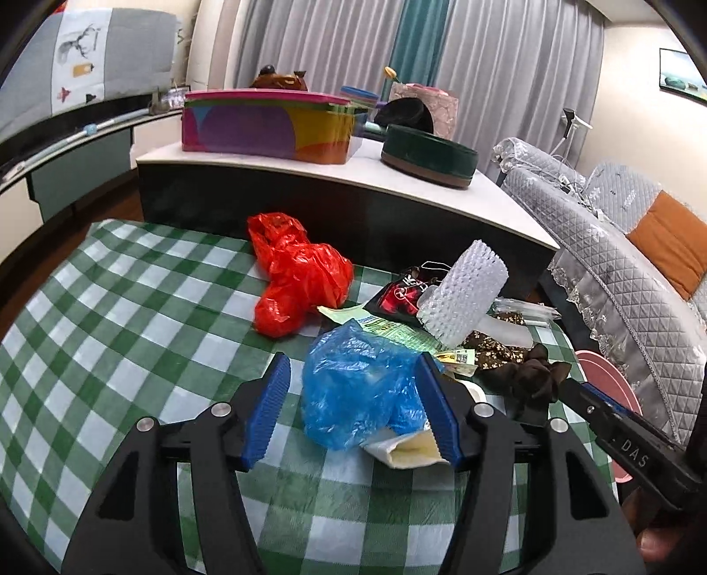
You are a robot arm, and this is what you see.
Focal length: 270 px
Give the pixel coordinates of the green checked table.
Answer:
x=132, y=319
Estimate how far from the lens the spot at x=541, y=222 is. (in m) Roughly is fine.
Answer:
around 0.98 m
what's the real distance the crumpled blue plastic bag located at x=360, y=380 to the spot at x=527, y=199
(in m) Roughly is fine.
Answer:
around 1.41 m
